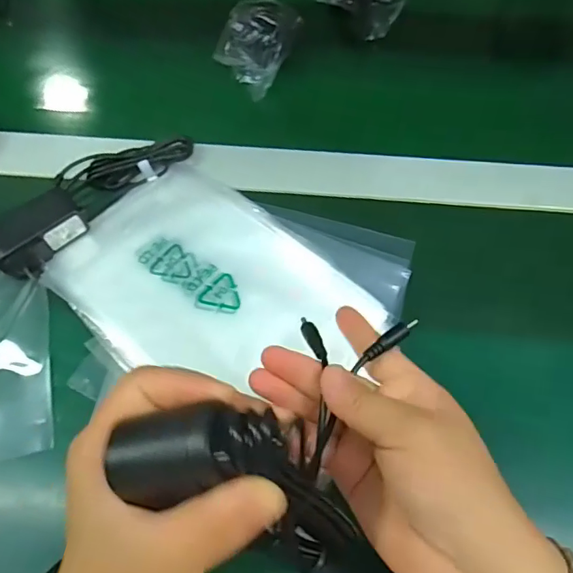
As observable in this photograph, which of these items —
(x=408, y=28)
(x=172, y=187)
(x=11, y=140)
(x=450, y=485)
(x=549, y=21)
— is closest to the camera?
(x=450, y=485)

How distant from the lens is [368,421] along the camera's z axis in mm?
226

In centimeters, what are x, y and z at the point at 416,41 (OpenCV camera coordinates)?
(32.6, -61.6, 126.7)

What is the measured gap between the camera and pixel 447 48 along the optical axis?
1248 millimetres

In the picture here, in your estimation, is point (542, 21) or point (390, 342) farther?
point (542, 21)

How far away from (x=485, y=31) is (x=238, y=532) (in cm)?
132.6

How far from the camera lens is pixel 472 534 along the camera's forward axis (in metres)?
0.207

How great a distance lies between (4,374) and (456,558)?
0.305m

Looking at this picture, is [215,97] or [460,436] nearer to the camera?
[460,436]

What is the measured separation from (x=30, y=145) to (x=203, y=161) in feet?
0.561

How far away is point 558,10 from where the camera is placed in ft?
3.553

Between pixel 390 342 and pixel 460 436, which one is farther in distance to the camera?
pixel 390 342

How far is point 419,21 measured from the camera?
1248 mm

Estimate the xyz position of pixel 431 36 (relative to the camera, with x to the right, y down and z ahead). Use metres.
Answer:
(0.359, -0.620, 1.252)

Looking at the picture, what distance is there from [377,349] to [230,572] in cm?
16.5

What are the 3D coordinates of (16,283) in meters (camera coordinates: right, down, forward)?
(-0.209, -0.003, 0.383)

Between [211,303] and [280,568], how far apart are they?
0.564ft

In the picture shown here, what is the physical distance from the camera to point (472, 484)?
0.212 m

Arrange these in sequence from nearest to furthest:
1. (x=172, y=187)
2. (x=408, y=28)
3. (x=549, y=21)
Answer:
(x=172, y=187) < (x=549, y=21) < (x=408, y=28)

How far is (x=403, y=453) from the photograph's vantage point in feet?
0.711

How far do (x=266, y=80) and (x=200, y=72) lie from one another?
0.330 metres

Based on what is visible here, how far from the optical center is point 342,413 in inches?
9.16

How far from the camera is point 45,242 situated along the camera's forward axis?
1.251 feet
